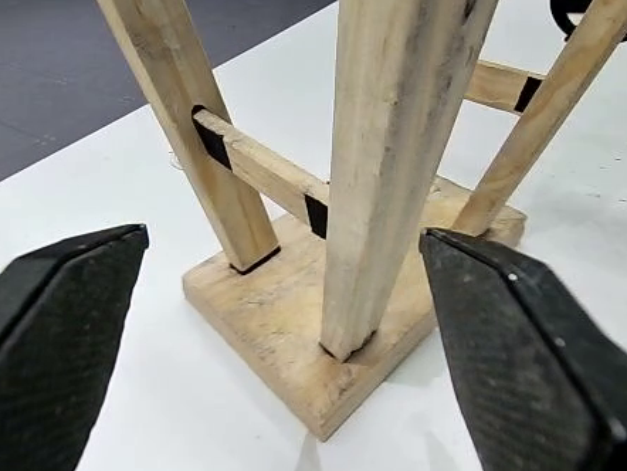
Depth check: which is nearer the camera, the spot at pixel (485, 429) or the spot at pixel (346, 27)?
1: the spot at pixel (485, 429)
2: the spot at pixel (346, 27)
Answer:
1
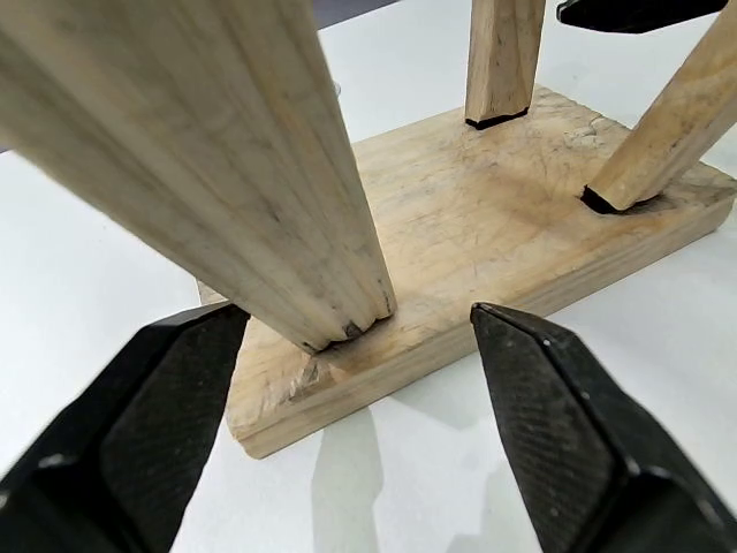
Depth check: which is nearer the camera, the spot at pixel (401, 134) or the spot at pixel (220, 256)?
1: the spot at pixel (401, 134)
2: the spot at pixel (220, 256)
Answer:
2
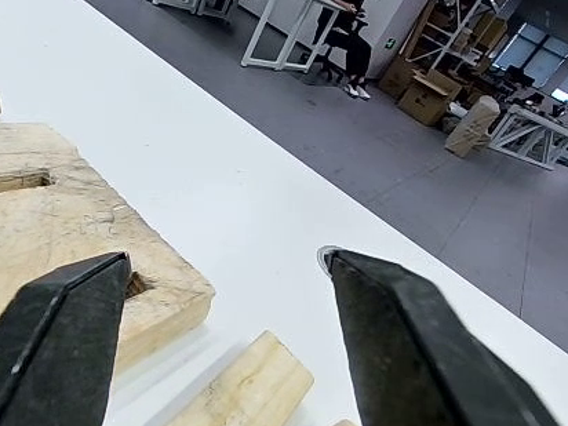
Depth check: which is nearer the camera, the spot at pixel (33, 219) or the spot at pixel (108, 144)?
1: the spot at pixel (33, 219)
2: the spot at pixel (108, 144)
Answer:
1
